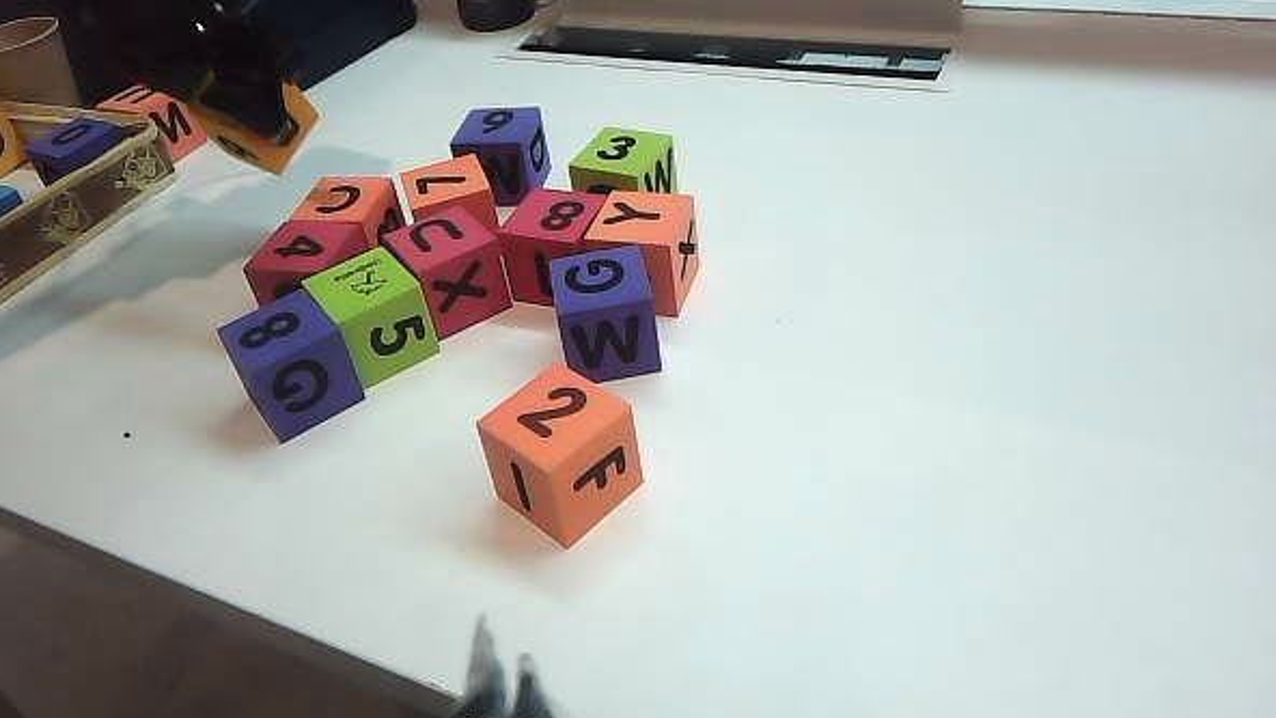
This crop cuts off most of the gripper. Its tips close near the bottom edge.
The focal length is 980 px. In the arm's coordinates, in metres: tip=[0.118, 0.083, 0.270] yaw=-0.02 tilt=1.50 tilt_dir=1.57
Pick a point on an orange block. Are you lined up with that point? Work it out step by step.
Orange block: pixel (561, 453)
Where the gripper would land if lowered vertically: below the image
Error right in the image ≈ -0.041 m
Error up in the image ≈ 0.243 m
Image right, in the arm's axes = (cos(yaw), sin(yaw)) = (cos(-0.02), sin(-0.02)) = (1.000, -0.020)
Image up, in the arm's axes = (-sin(yaw), cos(yaw)) = (0.020, 1.000)
Move = error right × image right + error up × image up = -0.041 × (1.000, -0.020) + 0.243 × (0.020, 1.000) = (-0.036, 0.244) m
Target = tip + move = (0.118, 0.083) + (-0.036, 0.244) = (0.082, 0.327) m
Distance to move = √((-0.036)² + 0.244²) = 0.247 m
Lined up (within 0.02 m)? 0.247 ≥ 0.02, so no
